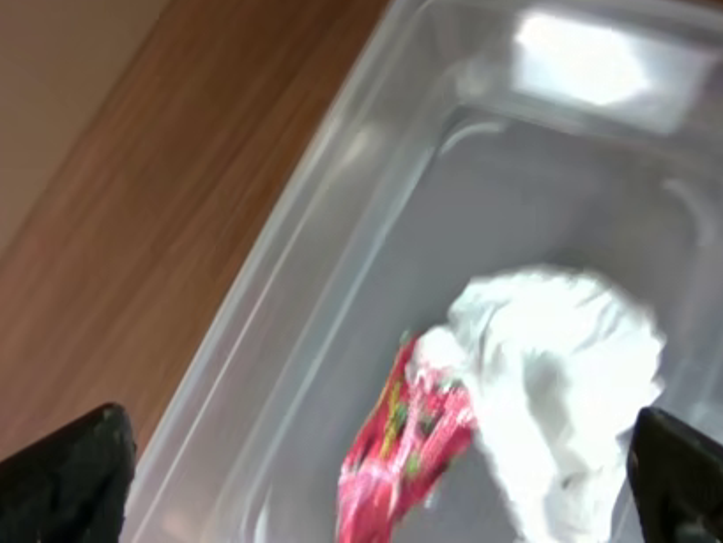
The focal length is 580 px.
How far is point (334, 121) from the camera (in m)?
0.243
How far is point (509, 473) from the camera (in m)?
0.247
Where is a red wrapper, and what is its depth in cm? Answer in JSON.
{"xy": [414, 435], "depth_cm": 26.5}
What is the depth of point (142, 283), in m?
0.362
